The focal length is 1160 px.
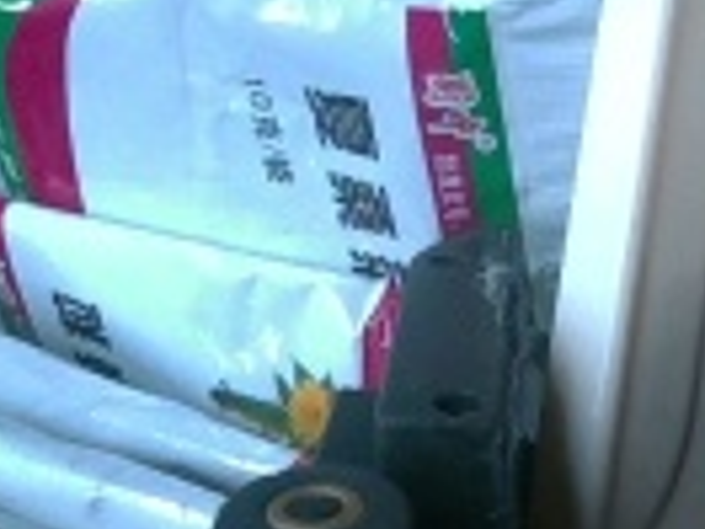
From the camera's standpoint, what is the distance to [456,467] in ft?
0.247

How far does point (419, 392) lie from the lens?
0.262 ft

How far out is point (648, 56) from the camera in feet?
0.293

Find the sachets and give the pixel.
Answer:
(243, 109)

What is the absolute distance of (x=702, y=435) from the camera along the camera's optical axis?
91 millimetres

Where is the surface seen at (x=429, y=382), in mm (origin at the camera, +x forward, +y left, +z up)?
(81, -6, -8)

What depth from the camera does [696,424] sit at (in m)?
0.091

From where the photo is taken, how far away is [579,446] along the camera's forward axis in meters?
0.088

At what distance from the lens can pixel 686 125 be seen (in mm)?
90

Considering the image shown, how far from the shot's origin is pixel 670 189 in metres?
0.089
